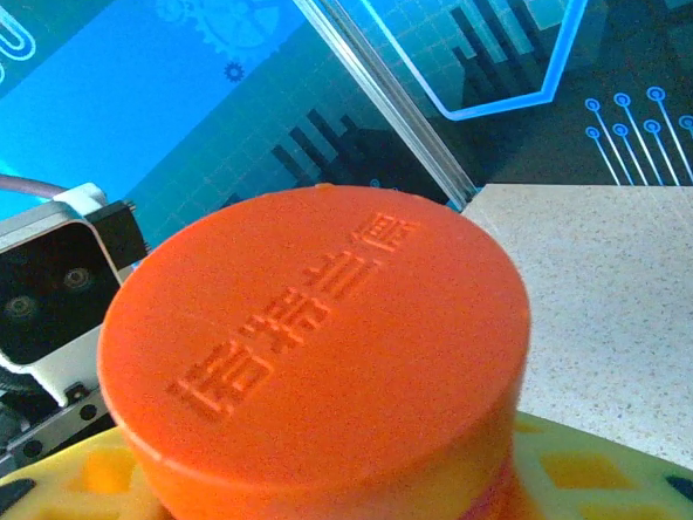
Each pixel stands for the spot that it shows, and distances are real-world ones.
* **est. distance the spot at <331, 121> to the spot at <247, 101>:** 0.145m
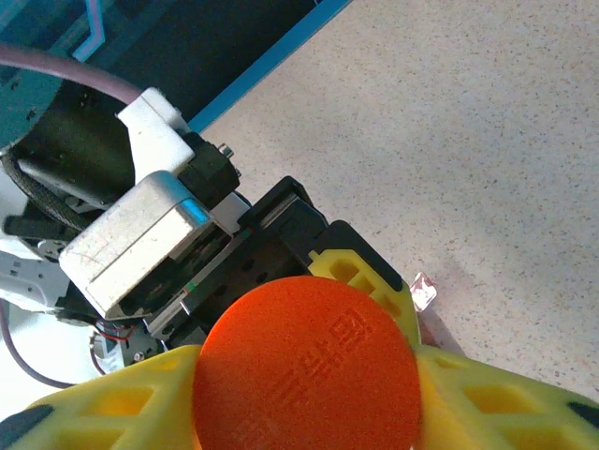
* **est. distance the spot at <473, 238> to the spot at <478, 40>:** 0.285m
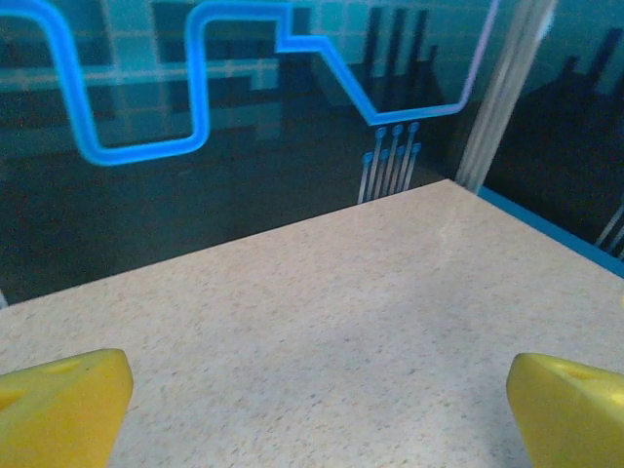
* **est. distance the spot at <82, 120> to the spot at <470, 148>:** 0.655m
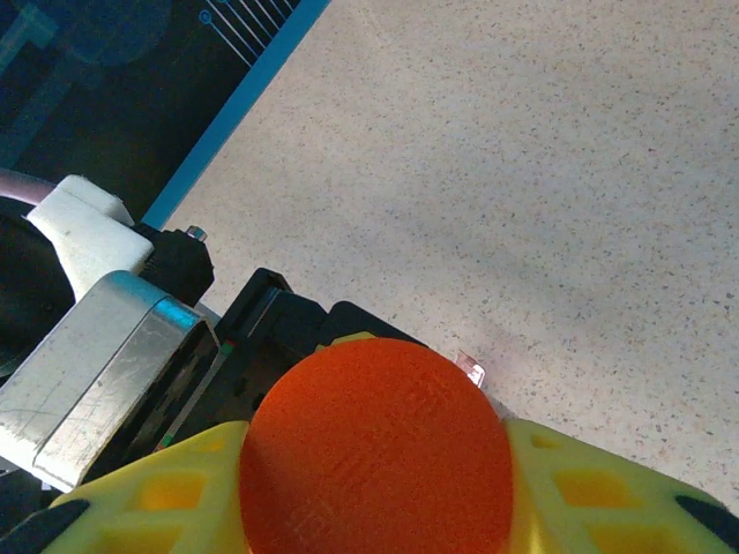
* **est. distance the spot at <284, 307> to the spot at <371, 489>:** 0.100m
